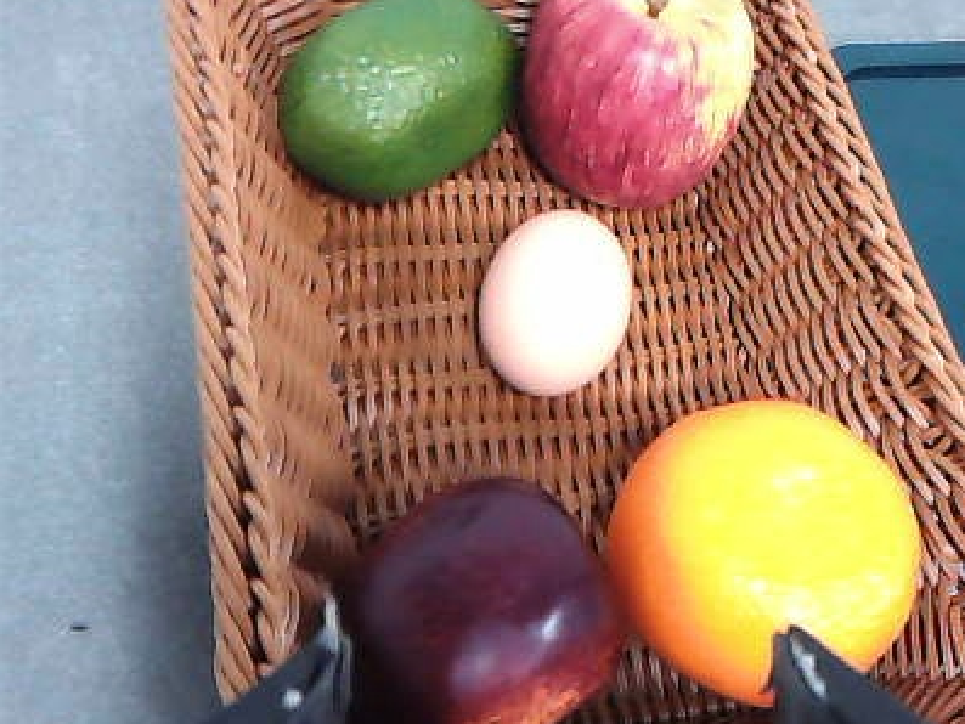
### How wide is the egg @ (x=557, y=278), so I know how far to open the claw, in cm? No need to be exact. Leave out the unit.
4

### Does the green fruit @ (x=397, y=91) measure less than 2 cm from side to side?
No.

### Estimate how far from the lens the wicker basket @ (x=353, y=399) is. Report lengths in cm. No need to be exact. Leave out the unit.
32

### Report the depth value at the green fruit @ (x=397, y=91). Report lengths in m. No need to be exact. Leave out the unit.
0.31

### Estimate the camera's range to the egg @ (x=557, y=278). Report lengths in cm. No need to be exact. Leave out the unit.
31

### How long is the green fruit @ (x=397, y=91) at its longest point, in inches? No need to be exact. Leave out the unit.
3

